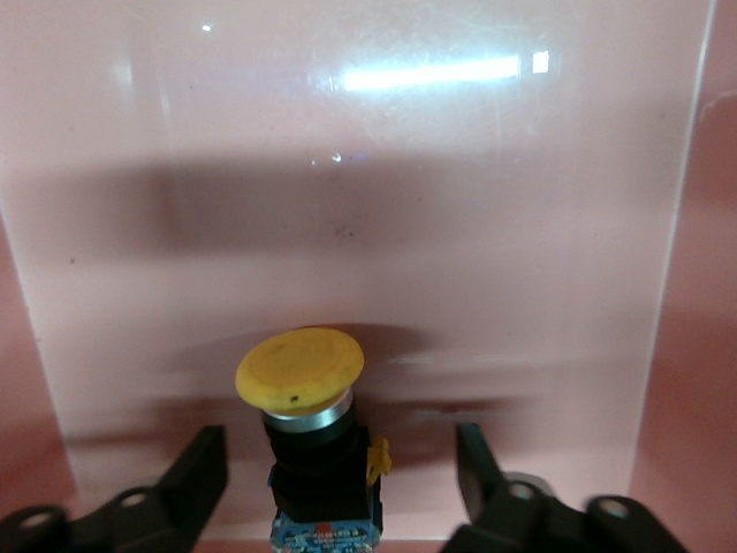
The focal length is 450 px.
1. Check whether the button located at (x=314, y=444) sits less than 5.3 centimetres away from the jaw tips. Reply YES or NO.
YES
